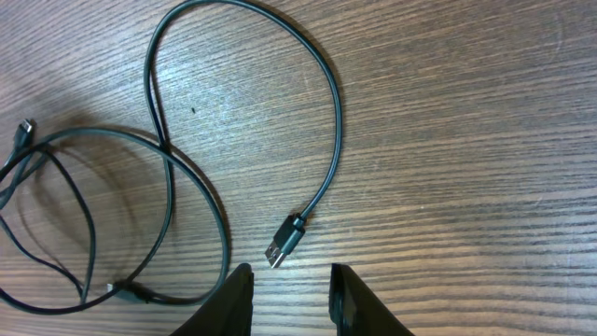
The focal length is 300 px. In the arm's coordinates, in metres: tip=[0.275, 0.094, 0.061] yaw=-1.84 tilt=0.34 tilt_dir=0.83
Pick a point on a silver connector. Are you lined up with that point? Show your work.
Silver connector: at (274, 255)
Going straight down, the gripper lands at: (337, 196)
Offset right in the picture ≈ -0.036 m
Offset up in the picture ≈ -0.042 m
Picture right, in the arm's axes = (cos(yaw), sin(yaw)) = (cos(-1.84), sin(-1.84)) = (-0.266, -0.964)
Picture up, in the arm's axes = (-sin(yaw), cos(yaw)) = (0.964, -0.266)
Move = offset right · picture right + offset up · picture up = -0.036 · (-0.266, -0.964) + (-0.042) · (0.964, -0.266) = (-0.031, 0.046) m
Goal = tip + move = (0.275, 0.094) + (-0.031, 0.046) = (0.244, 0.140) m
Length of the move = √((-0.031)² + 0.046²) = 0.055 m
Lined up (within 0.02 m)? 0.055 ≥ 0.02, so no
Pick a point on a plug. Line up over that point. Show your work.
Plug: at (291, 231)
Going straight down, the gripper lands at: (337, 196)
Offset right in the picture ≈ -0.024 m
Offset up in the picture ≈ -0.022 m
Picture right, in the arm's axes = (cos(yaw), sin(yaw)) = (cos(-1.84), sin(-1.84)) = (-0.266, -0.964)
Picture up, in the arm's axes = (-sin(yaw), cos(yaw)) = (0.964, -0.266)
Move = offset right · picture right + offset up · picture up = -0.024 · (-0.266, -0.964) + (-0.022) · (0.964, -0.266) = (-0.015, 0.029) m
Goal = tip + move = (0.275, 0.094) + (-0.015, 0.029) = (0.260, 0.123) m
Length of the move = √((-0.015)² + 0.029²) = 0.033 m
Lined up to begin with (within 0.02 m)? 0.033 ≥ 0.02, so no
